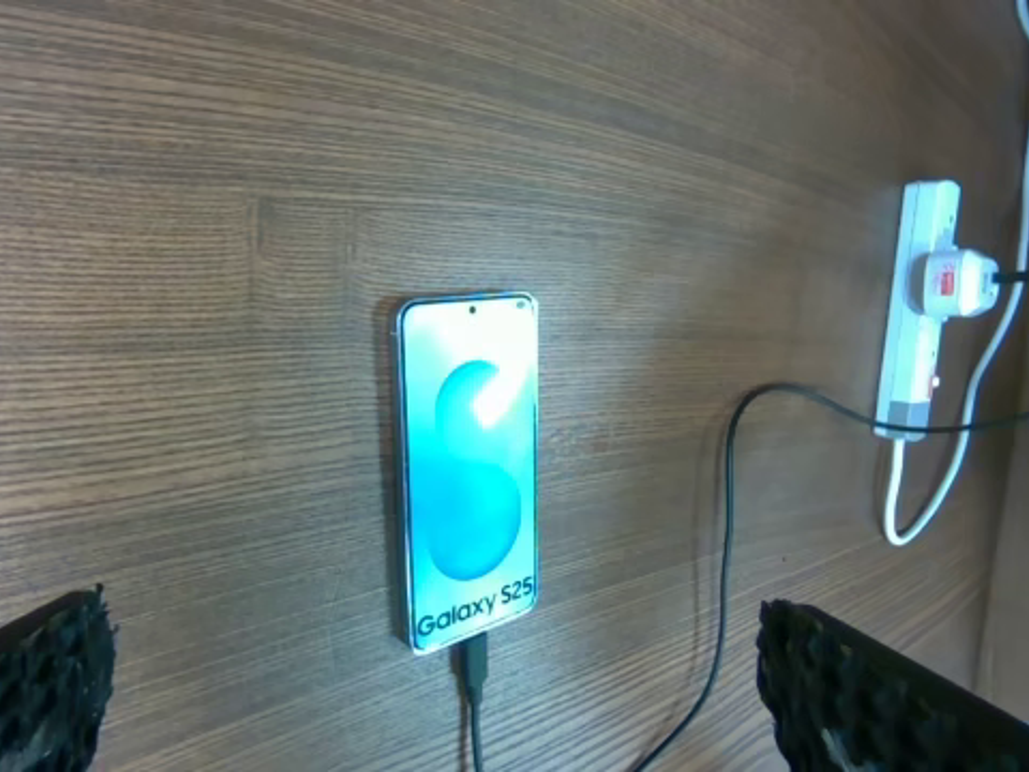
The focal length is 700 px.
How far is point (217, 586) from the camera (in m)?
0.24
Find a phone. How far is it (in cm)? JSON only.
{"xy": [464, 335], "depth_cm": 27.6}
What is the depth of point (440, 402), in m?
0.27
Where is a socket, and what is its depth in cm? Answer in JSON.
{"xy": [907, 384], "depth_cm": 54.9}
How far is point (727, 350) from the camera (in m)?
0.41
